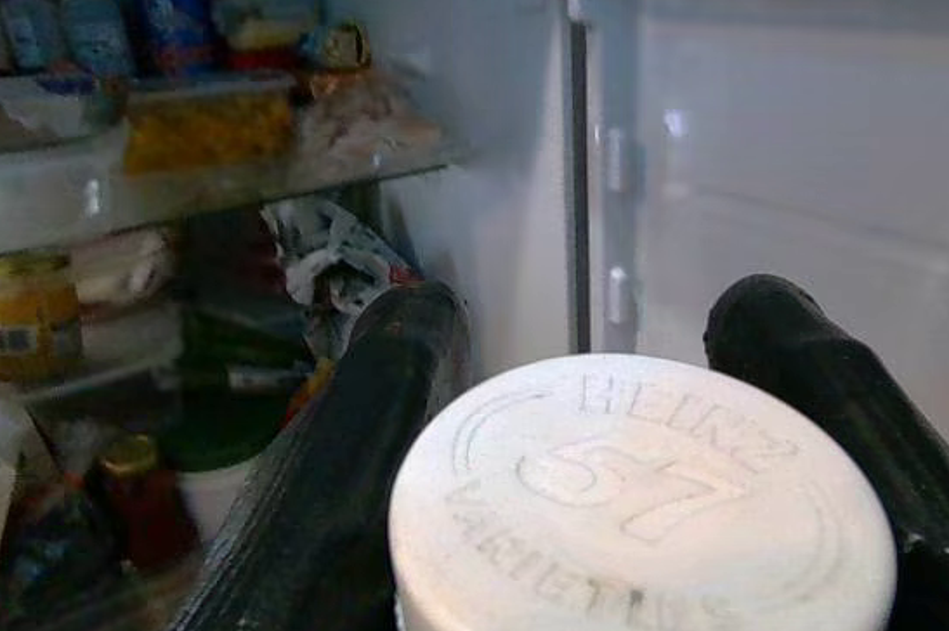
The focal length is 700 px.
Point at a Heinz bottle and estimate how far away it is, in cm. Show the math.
Location: (641, 526)
Edges: (391, 522), (885, 522)
Apparent size = 885 - 391 = 494 px
Real size ~ 4.0 cm
Depth = focal length * real size / apparent size = 700 * 4.0 / 494 = 5.7 cm
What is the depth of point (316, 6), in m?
0.664
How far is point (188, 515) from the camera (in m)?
0.541
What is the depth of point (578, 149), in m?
0.435
